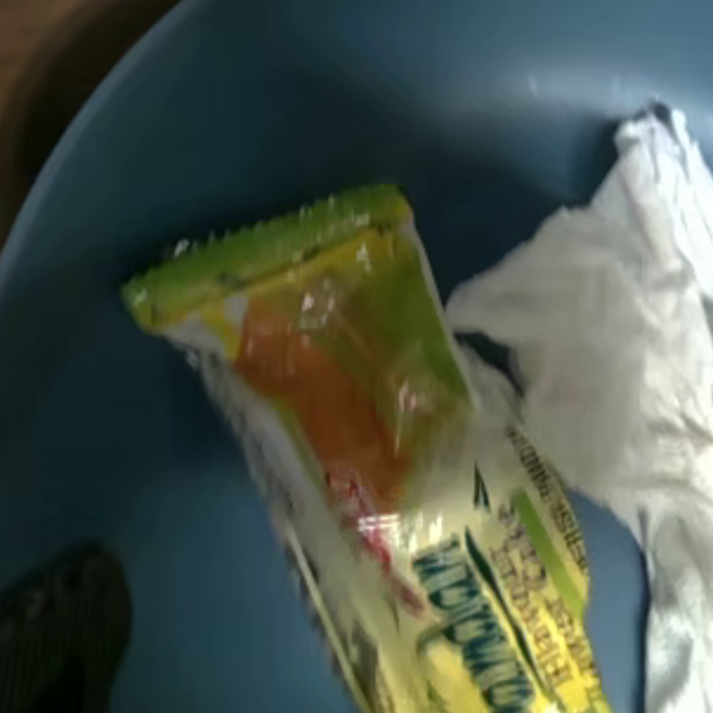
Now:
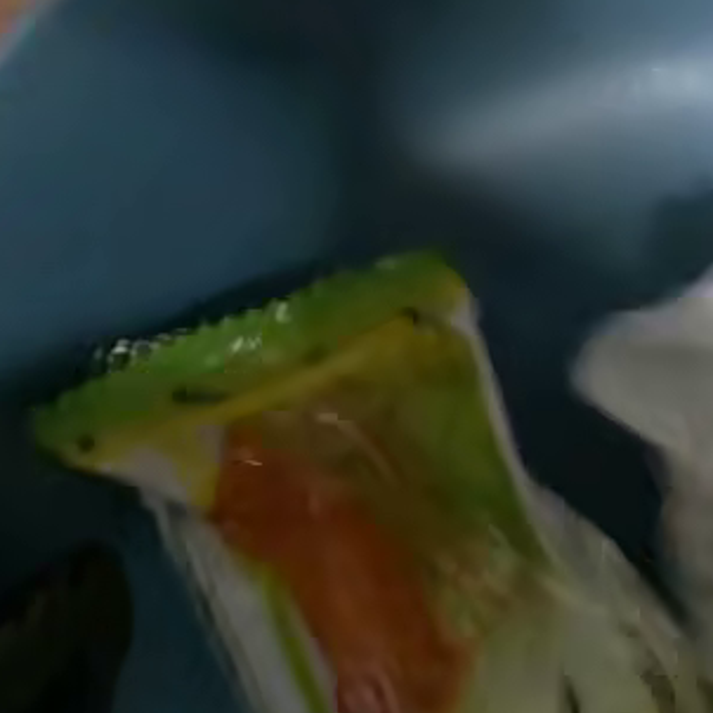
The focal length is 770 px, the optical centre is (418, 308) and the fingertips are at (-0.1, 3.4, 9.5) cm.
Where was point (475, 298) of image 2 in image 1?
[414, 216]
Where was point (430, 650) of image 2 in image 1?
[387, 457]
